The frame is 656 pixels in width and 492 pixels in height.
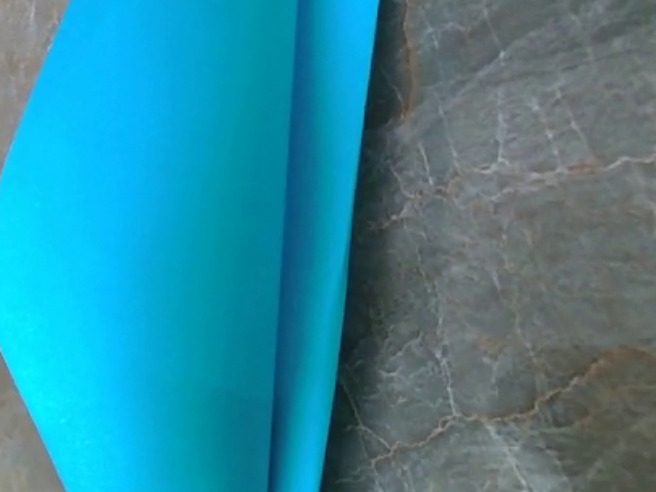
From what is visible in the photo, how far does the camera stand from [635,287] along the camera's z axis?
0.093 m

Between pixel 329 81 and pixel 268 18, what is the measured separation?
0.016 meters

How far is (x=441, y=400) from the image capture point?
11.6 centimetres

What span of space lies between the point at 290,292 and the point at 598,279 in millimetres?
56

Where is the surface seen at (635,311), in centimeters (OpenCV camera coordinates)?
(4.4, 1.0, 9.3)

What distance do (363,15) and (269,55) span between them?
19mm

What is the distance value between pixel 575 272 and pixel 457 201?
0.078ft

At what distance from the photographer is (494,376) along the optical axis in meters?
0.109

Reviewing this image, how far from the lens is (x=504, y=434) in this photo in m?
0.107

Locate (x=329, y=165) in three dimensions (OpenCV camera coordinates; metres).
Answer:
(0.000, -0.015, 0.123)

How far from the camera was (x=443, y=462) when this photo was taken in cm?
11.6

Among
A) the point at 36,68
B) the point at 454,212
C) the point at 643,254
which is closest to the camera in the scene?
the point at 643,254

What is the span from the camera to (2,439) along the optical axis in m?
0.270

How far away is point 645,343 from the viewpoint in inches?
3.64

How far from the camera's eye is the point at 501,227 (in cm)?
10.7

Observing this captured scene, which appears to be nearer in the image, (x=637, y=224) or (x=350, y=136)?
(x=637, y=224)

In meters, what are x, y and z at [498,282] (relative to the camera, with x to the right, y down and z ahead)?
(0.028, 0.006, 0.108)

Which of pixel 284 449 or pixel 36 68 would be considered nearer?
pixel 284 449

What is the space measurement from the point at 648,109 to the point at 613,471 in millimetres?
53

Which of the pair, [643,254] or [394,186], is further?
[394,186]

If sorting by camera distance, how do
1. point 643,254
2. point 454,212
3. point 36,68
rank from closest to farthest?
point 643,254 → point 454,212 → point 36,68

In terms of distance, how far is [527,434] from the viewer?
0.105m
